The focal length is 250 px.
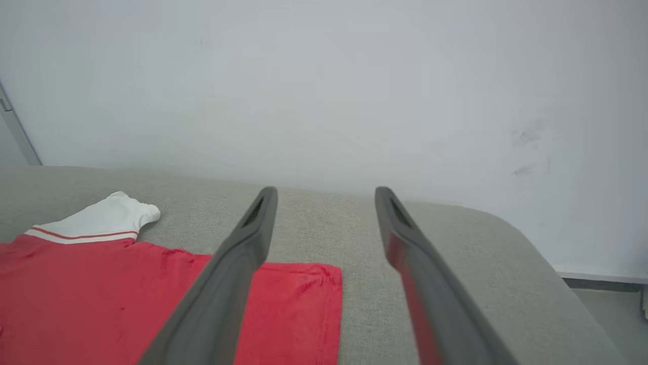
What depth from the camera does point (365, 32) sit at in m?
0.494

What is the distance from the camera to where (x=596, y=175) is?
557 mm

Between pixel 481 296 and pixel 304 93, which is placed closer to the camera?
pixel 481 296

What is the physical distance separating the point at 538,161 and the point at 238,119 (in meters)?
0.714

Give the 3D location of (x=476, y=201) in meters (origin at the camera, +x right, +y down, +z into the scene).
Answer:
(0.387, 0.057, 0.621)

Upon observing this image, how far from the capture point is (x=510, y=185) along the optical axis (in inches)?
23.33

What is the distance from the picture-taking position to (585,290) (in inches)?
27.51

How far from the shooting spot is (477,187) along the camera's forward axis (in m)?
0.605

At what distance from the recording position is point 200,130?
0.634 meters

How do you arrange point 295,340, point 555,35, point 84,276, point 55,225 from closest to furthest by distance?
1. point 295,340
2. point 84,276
3. point 55,225
4. point 555,35

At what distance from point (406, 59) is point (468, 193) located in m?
0.356

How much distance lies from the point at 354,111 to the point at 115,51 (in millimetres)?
588

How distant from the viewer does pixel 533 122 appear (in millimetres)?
526

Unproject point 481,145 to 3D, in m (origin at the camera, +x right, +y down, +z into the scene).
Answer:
(0.361, -0.076, 0.560)

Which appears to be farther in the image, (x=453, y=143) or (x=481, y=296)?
(x=453, y=143)

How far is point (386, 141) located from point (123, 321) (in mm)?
540

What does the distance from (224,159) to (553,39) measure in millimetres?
768

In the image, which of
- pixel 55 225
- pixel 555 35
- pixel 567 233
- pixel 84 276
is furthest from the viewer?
pixel 567 233

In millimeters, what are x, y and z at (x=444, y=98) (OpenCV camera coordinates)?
(259, -172, 527)

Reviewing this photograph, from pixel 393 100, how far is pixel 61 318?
1.983ft

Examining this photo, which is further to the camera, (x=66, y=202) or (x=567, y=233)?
(x=567, y=233)

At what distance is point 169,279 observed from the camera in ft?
0.903

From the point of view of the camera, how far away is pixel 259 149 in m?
0.635
